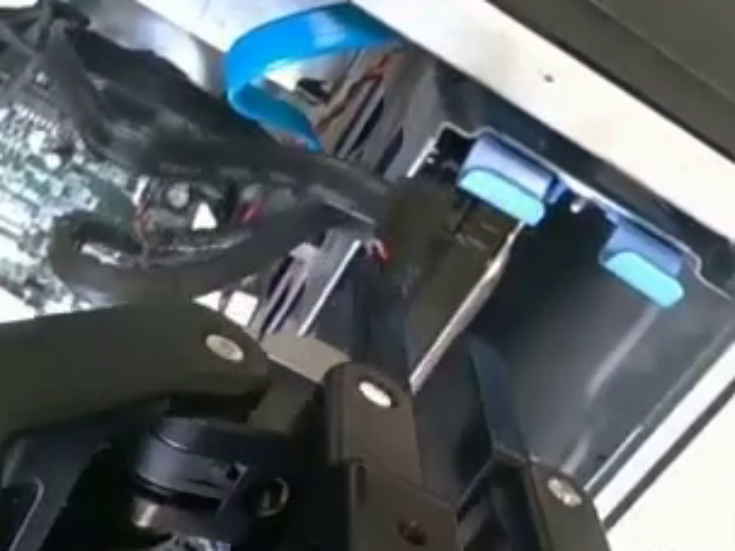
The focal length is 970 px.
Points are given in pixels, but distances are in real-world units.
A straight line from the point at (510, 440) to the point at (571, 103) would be 5.8 cm long.
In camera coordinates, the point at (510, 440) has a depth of 13.6 cm.
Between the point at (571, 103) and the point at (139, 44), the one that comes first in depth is the point at (571, 103).
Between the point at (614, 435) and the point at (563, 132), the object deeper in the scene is the point at (614, 435).
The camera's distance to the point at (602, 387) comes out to 22.5 cm.
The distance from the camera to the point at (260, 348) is 11.7 cm.
